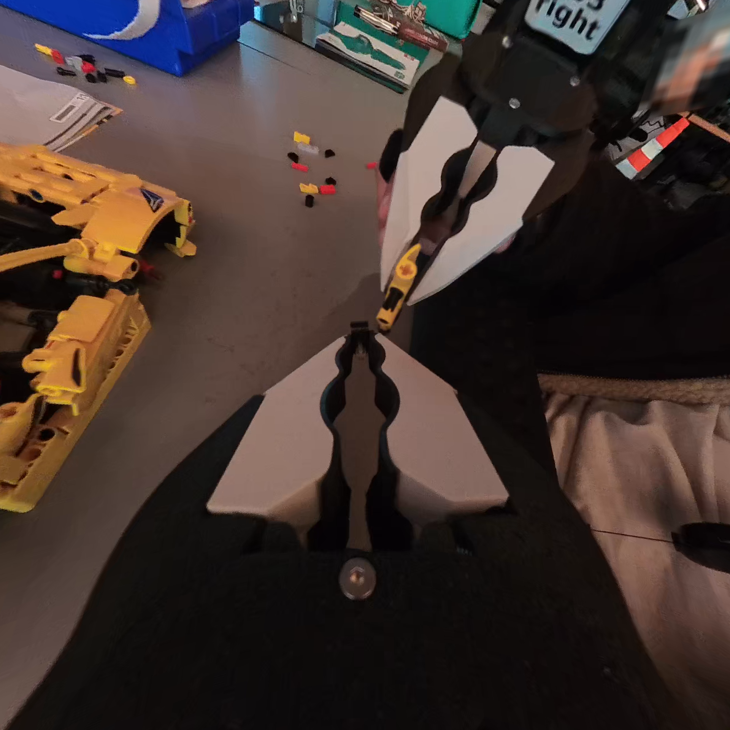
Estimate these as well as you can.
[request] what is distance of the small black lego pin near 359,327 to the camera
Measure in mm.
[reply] 137 millimetres.
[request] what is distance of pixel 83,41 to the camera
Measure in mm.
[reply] 317 millimetres.
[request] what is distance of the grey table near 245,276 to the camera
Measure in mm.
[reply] 220 millimetres.
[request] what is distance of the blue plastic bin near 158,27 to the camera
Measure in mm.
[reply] 301 millimetres.
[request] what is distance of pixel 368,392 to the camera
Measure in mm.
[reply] 201 millimetres.
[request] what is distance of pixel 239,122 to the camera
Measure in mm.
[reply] 324 millimetres.
